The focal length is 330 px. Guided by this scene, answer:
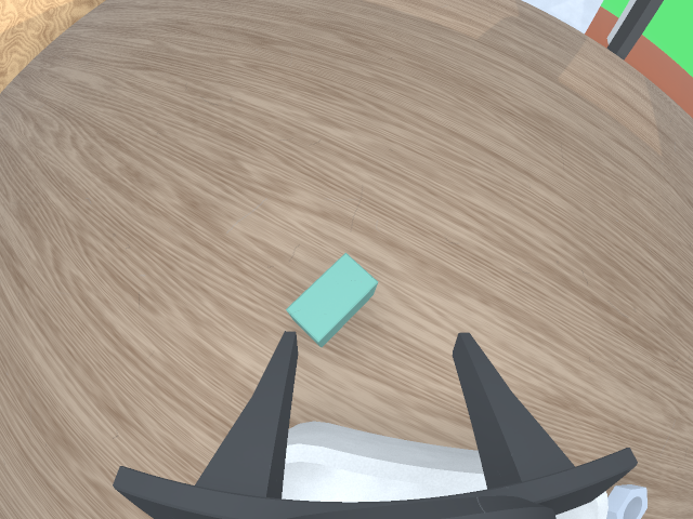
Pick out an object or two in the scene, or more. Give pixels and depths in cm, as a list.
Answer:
- nut (623, 497): 11.6 cm
- block (332, 300): 15.1 cm

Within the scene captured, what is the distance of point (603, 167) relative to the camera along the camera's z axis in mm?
226

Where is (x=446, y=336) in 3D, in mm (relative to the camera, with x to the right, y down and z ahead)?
(55, 43, 172)

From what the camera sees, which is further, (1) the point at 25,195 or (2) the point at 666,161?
(2) the point at 666,161

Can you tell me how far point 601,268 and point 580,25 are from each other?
6.309 feet

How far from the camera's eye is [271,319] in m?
0.173

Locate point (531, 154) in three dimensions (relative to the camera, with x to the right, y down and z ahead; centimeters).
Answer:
(14.6, -8.4, 22.3)

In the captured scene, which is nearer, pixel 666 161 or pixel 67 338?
pixel 67 338

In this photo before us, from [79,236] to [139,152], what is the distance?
0.261 feet

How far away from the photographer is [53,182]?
0.679 feet

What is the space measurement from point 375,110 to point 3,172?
407 millimetres

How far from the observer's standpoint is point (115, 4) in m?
0.348

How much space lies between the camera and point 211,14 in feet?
0.976

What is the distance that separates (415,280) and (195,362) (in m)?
0.132

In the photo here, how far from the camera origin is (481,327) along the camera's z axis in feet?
0.570

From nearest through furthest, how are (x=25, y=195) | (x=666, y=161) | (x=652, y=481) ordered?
(x=652, y=481) → (x=25, y=195) → (x=666, y=161)

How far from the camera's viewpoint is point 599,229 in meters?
0.201

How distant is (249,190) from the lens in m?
0.202
